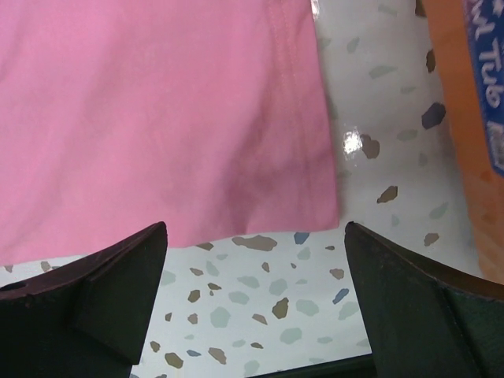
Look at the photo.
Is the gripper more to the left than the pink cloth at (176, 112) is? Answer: no
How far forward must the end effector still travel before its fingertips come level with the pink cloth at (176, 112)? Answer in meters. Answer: 0.079m
